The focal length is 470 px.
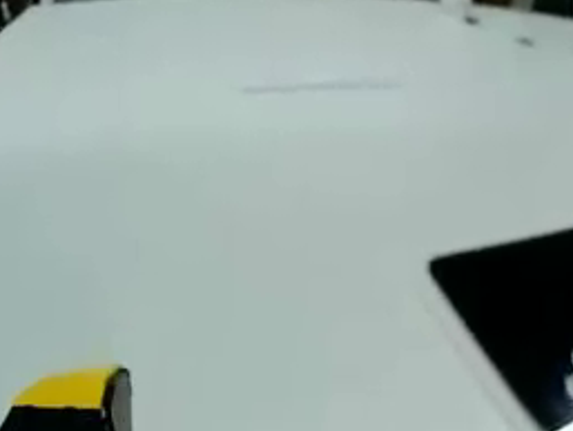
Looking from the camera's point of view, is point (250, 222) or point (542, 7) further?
point (542, 7)

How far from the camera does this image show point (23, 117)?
19.00 inches

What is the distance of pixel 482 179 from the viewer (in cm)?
41.4

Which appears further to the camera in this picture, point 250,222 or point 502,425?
point 250,222

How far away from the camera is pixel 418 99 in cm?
56.6

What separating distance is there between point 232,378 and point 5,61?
2.163ft

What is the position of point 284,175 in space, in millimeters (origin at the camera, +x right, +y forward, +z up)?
(-2, 408, 34)

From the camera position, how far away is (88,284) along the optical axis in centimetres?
29.3

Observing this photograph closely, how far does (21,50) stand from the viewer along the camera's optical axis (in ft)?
2.234

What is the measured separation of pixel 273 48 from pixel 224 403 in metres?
0.586

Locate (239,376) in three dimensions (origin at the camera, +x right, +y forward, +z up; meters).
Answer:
(-0.028, 0.247, -0.086)

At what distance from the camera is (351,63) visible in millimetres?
662

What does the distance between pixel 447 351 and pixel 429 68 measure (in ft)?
1.741

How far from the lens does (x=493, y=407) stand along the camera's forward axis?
224mm

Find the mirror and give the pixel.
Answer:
(549, 329)

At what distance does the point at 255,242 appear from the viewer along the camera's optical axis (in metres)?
0.337

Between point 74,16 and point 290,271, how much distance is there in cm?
82.6

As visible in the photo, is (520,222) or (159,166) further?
(159,166)
